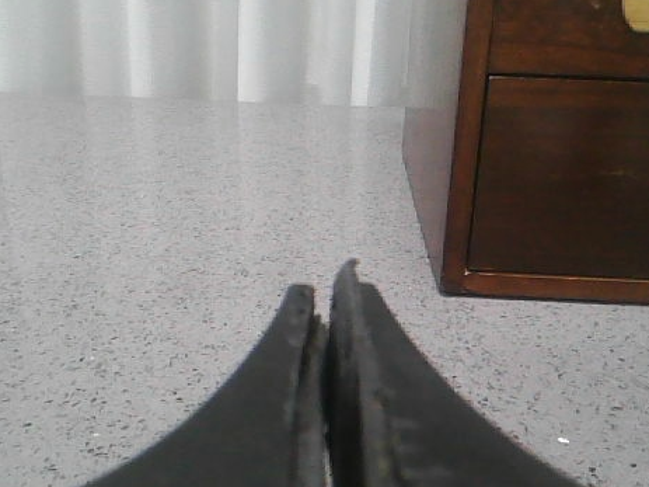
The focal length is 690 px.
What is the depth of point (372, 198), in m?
0.49
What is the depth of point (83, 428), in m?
0.25
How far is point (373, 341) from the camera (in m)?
0.10
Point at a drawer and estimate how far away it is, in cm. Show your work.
Location: (628, 180)
Endpoints: (624, 278), (633, 83)
Apparent size = √((633 − 624)² + (278 − 83)²) = 195 px
Actual size ≈ 9.9 cm
Distance from the camera = focal length × actual size / apparent size = 690 × 9.9 / 195 = 35.0 cm
